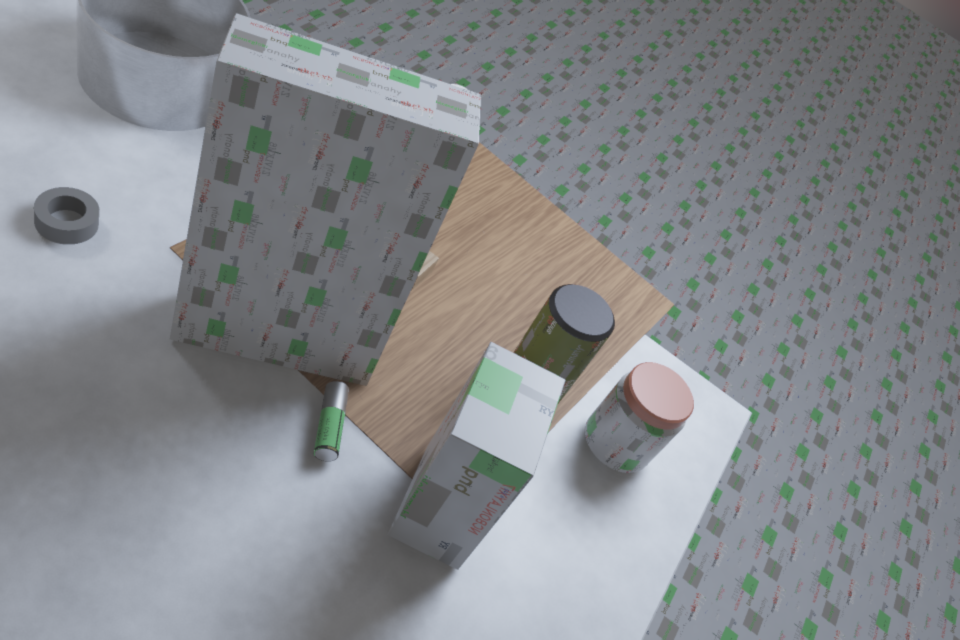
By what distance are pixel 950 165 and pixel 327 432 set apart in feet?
11.704

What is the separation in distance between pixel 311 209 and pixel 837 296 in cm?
239.8

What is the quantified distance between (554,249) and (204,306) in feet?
1.439

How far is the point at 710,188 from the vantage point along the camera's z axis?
9.330 ft

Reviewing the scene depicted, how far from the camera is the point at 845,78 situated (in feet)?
12.322

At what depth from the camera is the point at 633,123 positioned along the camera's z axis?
9.591 ft

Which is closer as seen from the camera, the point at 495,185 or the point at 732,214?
the point at 495,185

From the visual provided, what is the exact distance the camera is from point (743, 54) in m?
3.547

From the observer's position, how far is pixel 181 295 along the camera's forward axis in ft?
2.394

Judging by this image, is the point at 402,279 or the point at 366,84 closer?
the point at 366,84

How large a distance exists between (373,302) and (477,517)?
19.4cm

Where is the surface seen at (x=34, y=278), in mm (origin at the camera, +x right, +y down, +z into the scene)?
(-385, -36, 766)

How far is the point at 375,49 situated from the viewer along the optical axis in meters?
2.662

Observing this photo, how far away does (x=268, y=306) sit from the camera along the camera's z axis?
737 millimetres

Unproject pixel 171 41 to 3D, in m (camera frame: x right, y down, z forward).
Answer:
(-0.354, -0.320, 1.019)

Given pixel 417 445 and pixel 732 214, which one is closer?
pixel 417 445

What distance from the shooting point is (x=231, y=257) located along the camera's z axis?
2.279 ft
